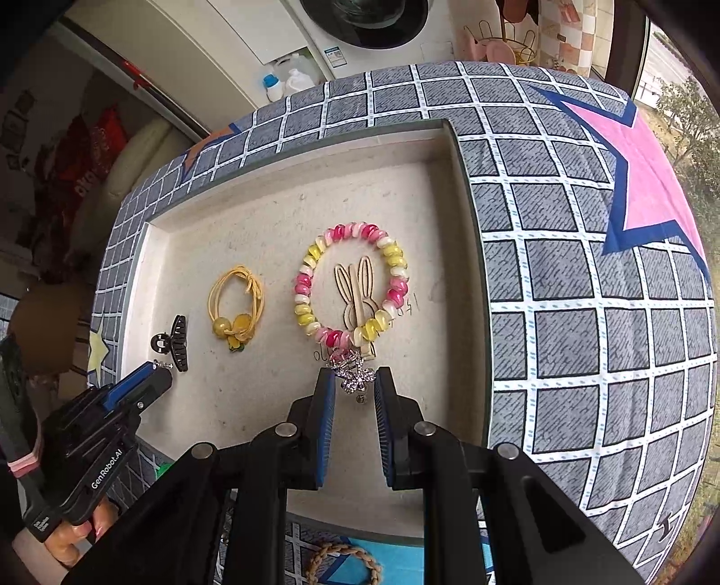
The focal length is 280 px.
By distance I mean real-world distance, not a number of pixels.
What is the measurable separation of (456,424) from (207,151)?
356 millimetres

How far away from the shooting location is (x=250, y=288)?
0.164 metres

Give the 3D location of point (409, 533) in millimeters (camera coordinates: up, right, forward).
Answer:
(-97, 24, 88)

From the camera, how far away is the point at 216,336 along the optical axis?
181mm

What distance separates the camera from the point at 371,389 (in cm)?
13.4

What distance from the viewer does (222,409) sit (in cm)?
16.6

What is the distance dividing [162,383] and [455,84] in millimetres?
331

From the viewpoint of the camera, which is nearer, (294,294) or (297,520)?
(297,520)

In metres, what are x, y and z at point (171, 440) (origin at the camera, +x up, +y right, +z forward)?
(-0.117, -0.159, 0.184)

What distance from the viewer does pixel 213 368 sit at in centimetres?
17.6

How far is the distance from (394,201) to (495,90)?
5.60 inches

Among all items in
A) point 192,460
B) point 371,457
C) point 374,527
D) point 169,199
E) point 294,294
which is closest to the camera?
point 192,460

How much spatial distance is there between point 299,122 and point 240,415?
0.245m

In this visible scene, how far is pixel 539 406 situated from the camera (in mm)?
107

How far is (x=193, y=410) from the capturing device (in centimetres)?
17.7

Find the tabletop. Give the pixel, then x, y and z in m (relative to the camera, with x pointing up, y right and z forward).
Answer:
[585,337], at (-0.015, 0.117, 0.103)

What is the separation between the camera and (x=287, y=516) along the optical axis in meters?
0.107

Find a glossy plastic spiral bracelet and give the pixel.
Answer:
(353, 281)

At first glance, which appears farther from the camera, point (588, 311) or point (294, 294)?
point (294, 294)
